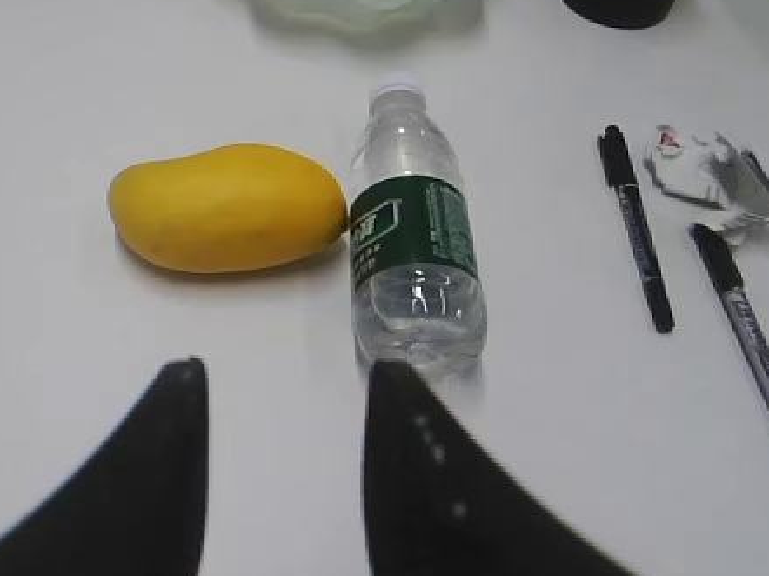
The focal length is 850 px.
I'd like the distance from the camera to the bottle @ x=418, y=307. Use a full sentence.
The range from the camera to the bottle @ x=418, y=307 is 0.375 meters.
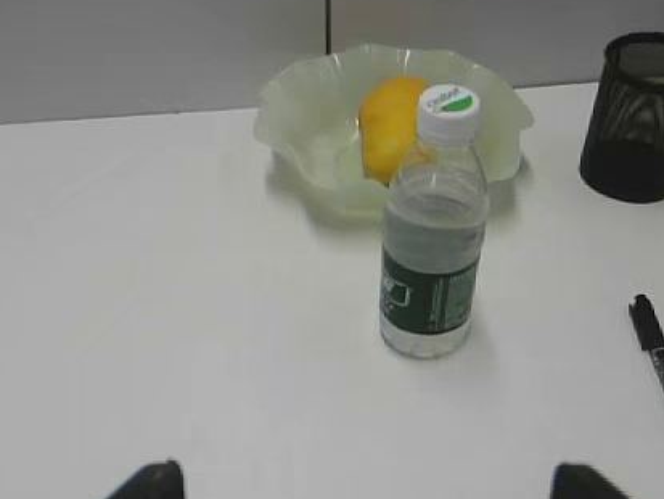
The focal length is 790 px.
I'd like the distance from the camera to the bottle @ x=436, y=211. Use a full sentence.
The range from the camera to the bottle @ x=436, y=211 is 0.423 meters.
